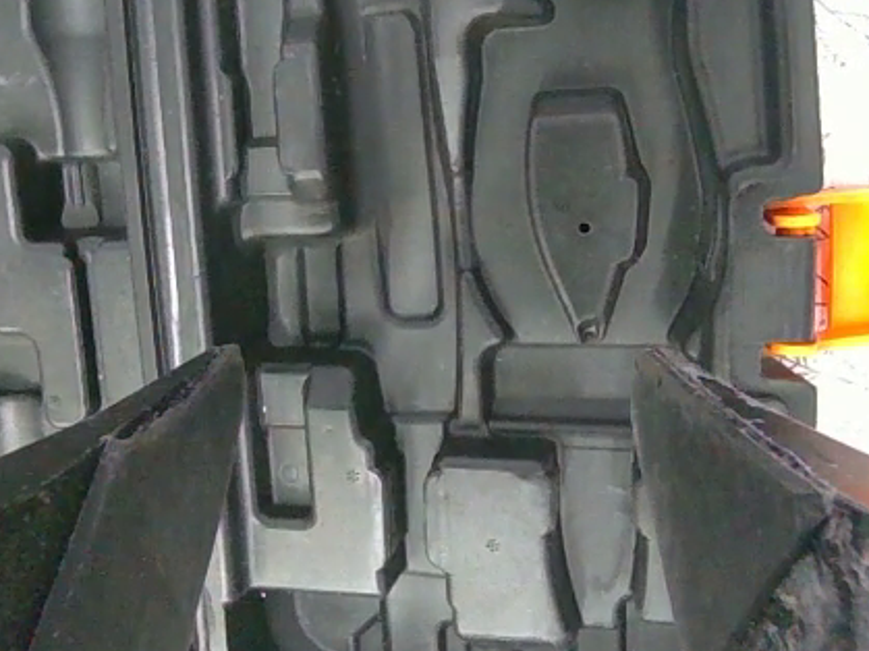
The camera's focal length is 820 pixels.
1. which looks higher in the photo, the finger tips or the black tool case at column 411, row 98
the black tool case at column 411, row 98
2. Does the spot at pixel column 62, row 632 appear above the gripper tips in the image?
no
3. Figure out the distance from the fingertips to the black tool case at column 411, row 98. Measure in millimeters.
80 mm
